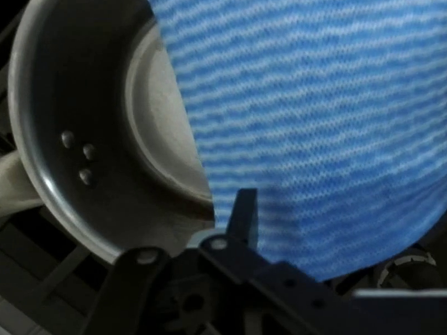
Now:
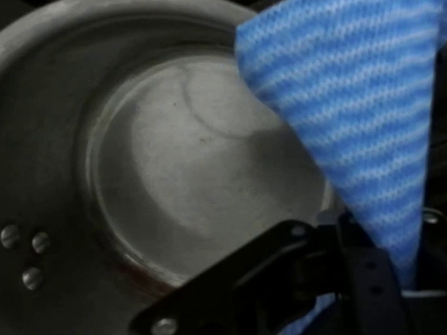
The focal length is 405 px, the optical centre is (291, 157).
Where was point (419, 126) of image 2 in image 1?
moved
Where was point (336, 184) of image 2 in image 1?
moved
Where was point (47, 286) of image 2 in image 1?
moved
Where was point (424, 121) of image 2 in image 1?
moved
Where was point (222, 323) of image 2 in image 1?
on the gripper
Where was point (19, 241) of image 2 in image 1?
moved
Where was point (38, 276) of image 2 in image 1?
moved
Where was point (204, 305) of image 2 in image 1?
on the gripper
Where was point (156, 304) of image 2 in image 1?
on the gripper
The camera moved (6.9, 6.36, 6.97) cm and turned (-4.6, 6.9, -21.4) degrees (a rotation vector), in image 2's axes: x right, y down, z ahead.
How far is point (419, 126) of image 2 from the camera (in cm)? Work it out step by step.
Same point in image 1: it moved, so can't triangulate
Depth ~ 10.9 cm
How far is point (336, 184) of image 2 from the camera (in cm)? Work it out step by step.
Same point in image 1: it moved, so can't triangulate
Depth ~ 11.4 cm
